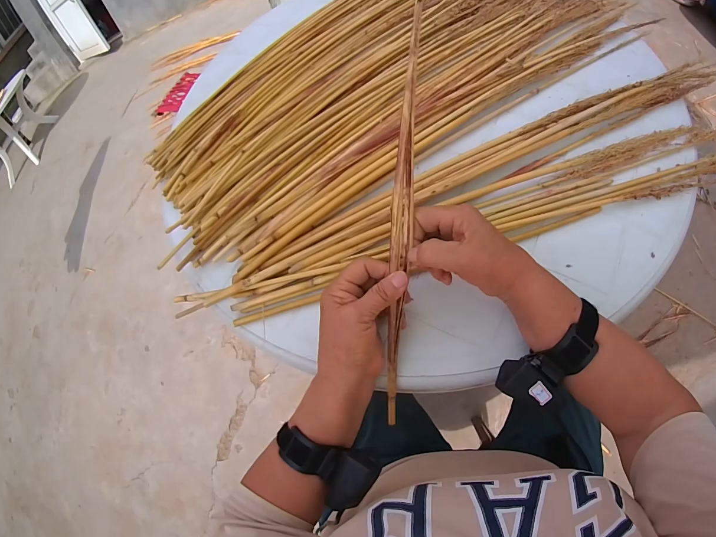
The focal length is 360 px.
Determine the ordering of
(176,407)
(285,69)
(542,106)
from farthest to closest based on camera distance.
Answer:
(176,407), (285,69), (542,106)

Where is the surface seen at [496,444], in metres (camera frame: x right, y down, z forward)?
(0.203, 0.279, 0.488)

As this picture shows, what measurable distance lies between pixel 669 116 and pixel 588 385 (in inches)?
16.90

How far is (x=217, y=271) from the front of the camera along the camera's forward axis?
1.400ft

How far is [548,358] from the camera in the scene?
0.276 m

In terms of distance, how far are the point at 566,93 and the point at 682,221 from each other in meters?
0.246

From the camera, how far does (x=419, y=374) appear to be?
1.123 ft

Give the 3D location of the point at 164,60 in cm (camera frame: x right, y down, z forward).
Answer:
(-151.3, -146.4, 208.2)

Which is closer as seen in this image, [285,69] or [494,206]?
[494,206]

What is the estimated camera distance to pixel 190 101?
585mm

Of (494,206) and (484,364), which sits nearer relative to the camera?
(484,364)

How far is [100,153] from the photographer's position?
178.3 cm

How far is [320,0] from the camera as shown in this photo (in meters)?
0.693

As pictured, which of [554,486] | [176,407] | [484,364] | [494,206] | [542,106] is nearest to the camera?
[554,486]

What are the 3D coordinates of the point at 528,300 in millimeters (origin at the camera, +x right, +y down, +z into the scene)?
(138, 28, 273)

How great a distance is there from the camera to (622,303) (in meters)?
0.306

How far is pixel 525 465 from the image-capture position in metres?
0.357

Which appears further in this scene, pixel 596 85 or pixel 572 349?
pixel 596 85

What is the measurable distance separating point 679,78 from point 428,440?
726 mm

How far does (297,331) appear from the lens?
38.6 centimetres

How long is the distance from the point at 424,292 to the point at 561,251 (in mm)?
155

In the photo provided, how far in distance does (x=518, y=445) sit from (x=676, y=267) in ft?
3.413

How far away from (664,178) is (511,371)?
1.082 ft
